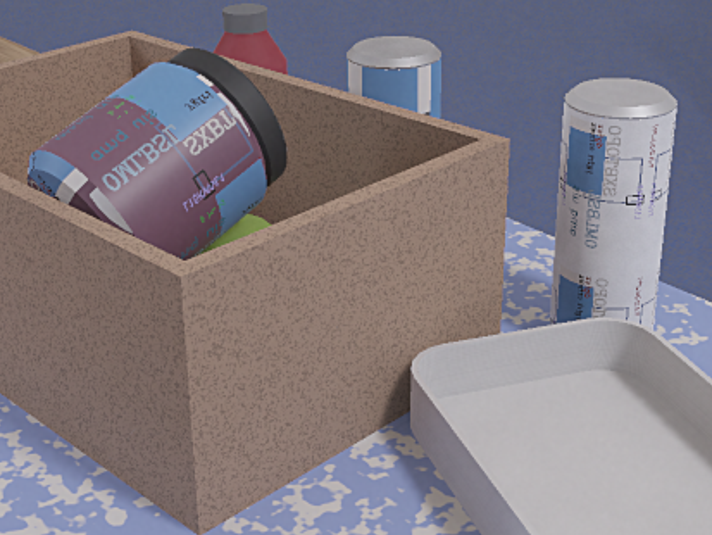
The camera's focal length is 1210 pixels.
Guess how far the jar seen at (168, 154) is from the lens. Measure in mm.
520 mm
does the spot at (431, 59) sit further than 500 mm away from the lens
Yes
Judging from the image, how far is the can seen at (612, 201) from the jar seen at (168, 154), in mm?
219 mm
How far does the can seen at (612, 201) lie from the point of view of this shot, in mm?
593 mm
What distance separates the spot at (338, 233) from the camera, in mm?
508 mm
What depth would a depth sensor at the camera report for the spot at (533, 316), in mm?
671 mm
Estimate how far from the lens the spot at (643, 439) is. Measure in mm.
561 mm
